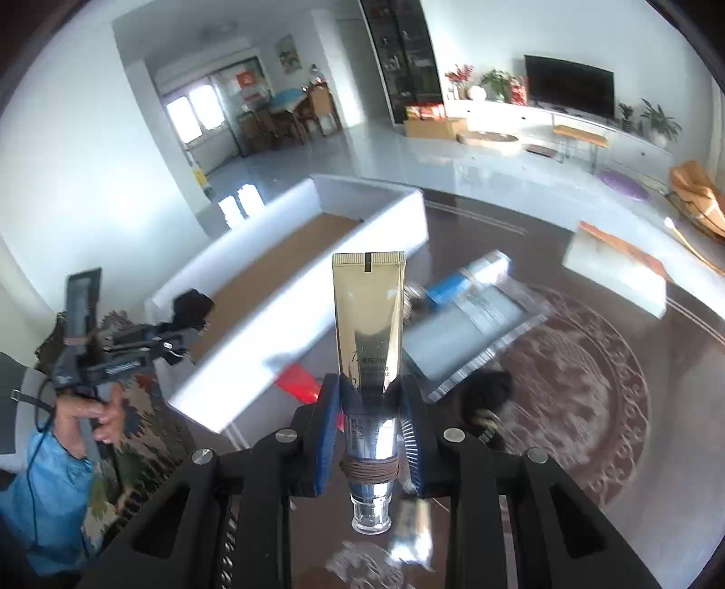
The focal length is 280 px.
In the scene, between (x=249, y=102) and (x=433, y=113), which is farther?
(x=249, y=102)

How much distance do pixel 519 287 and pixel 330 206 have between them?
486 mm

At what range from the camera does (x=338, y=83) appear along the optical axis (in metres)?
3.311

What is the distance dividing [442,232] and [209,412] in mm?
501

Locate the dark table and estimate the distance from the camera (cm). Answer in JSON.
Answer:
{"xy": [589, 385], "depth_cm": 25.5}

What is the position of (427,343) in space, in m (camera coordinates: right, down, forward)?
(0.068, 0.036, 0.303)

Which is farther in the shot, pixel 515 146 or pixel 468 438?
pixel 515 146

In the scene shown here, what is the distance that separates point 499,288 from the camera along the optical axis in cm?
33.7

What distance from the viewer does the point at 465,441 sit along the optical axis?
7.2cm

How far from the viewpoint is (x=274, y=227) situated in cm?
61.8

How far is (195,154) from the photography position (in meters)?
3.508

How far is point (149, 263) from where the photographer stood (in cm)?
154.4

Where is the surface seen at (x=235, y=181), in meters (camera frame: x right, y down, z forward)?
(-1.835, -1.812, 3.274)

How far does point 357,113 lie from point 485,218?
4.547 metres

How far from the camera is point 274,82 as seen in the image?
3412 millimetres

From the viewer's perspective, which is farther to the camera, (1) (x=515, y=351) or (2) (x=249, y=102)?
(2) (x=249, y=102)

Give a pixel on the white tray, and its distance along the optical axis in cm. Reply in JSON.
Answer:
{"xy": [290, 290], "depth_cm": 35.1}

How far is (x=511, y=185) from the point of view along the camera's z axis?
1.802m

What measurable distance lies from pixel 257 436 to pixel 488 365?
297 millimetres
